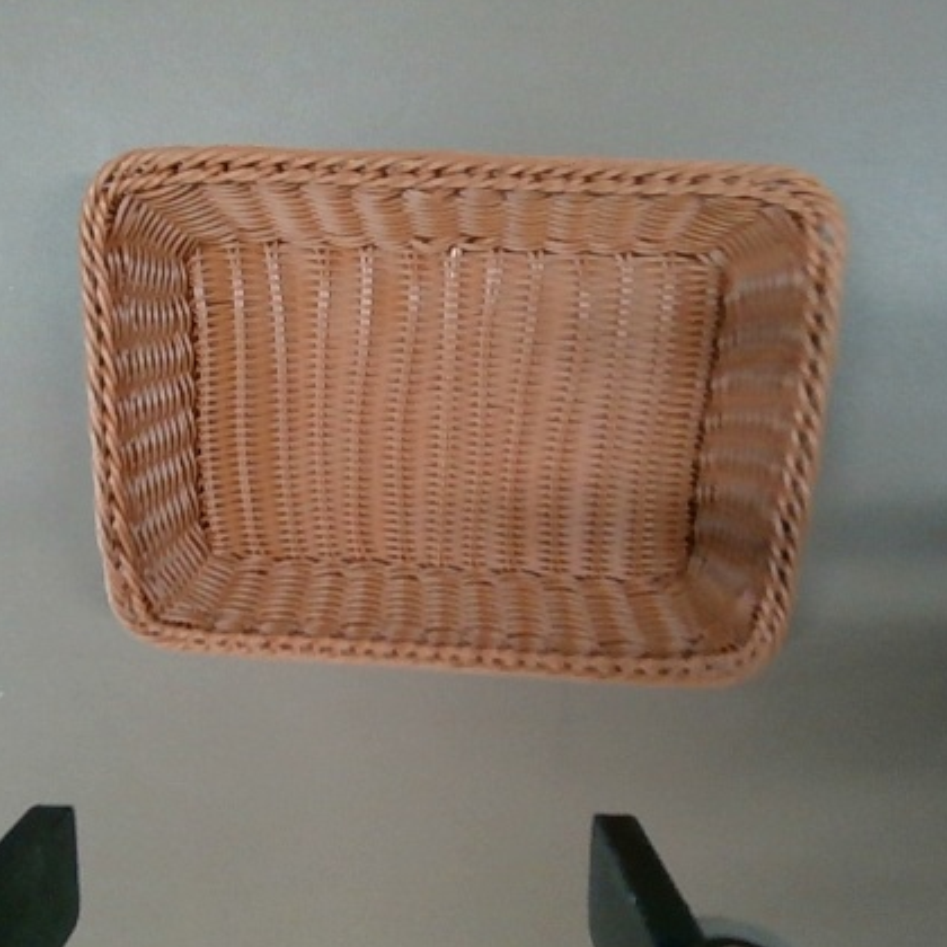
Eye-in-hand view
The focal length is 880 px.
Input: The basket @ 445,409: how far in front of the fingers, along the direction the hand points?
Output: Around 312 mm forward.
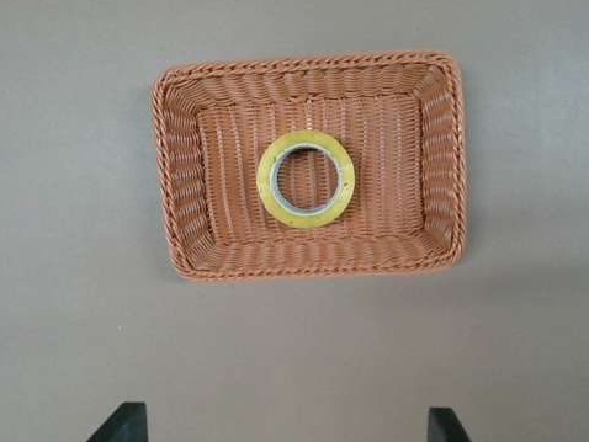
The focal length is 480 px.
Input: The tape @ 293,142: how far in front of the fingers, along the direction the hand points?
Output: Around 390 mm forward.
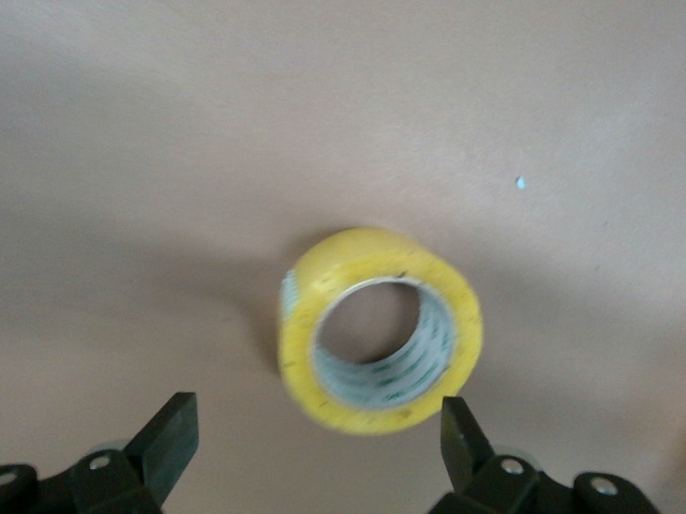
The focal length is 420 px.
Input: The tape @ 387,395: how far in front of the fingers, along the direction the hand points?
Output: Around 74 mm forward.
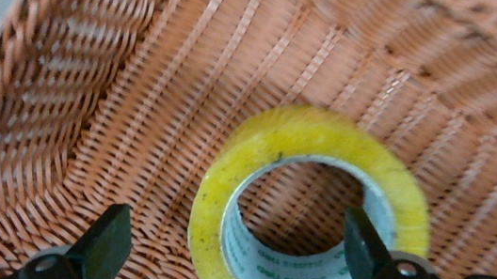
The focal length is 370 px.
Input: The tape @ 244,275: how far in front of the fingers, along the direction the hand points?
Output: Around 15 mm forward.
